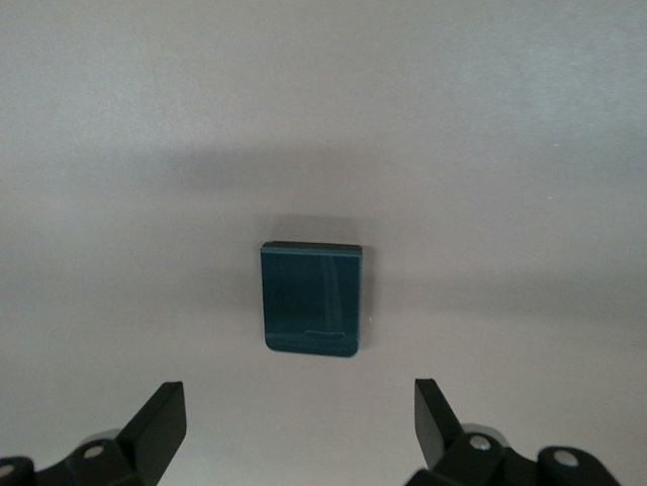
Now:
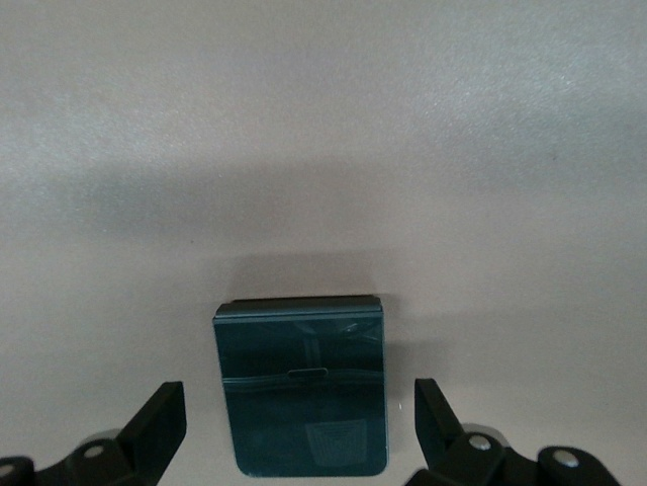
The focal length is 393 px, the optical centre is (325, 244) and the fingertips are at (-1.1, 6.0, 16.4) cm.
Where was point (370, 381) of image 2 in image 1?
[350, 296]
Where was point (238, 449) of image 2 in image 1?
[266, 333]
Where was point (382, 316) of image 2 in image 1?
[361, 258]
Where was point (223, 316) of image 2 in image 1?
[267, 248]
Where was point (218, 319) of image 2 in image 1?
[264, 250]
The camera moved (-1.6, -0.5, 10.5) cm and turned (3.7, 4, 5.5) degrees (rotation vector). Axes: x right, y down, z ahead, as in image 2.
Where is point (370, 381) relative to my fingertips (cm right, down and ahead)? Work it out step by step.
Match in image 1: (350, 296)
Lens distortion: small
Corrected for the turn = (350, 296) rotated by (-3.7, -4, -5.5) degrees = (329, 321)
Parallax in y = 321 − 381 = -60 px
Pixels from centre = 321 − 244 = 77 px
Depth = (focal length × move down − pixels from centre × move ahead) ÷ parallax = (393 × (-0.5) − 77 × 10.5) ÷ (-60) = (-196.5 − 808.5) ÷ (-60) = -1005 ÷ (-60) = 16.8 cm
Right of the camera = (x − centre x) × depth ÷ focal length = (370 − 325) × 16.8 ÷ 393 = 1.9 cm
Down from the camera = (y − centre y) × depth ÷ focal length = (381 − 244) × 16.8 ÷ 393 = 5.9 cm
Offset = (right, down, depth) − fingertips = (1.9, 5.9, 16.8) − (-1.1, 6.0, 16.4) = (3.0, -0.1, 0.4) cm
Between the fingers? maybe
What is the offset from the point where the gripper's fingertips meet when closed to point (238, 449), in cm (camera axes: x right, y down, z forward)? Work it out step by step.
Match in image 1: (266, 333)
Lens distortion: small
Corrected for the turn = (266, 333) rotated by (-3.7, -4, -5.5) degrees = (247, 368)
Parallax in y = 368 − 449 = -81 px
Pixels from centre = 368 − 244 = 124 px
Depth = (focal length × move down − pixels from centre × move ahead) ÷ parallax = (393 × (-0.5) − 124 × 10.5) ÷ (-81) = (-196.5 − 1302) ÷ (-81) = -1498.5 ÷ (-81) = 18.5 cm
Right of the camera = (x − centre x) × depth ÷ focal length = (238 − 325) × 18.5 ÷ 393 = -4.1 cm
Down from the camera = (y − centre y) × depth ÷ focal length = (449 − 244) × 18.5 ÷ 393 = 9.7 cm
Offset = (right, down, depth) − fingertips = (-4.1, 9.7, 18.5) − (-1.1, 6.0, 16.4) = (-3.0, 3.7, 2.1) cm
Between the fingers? no
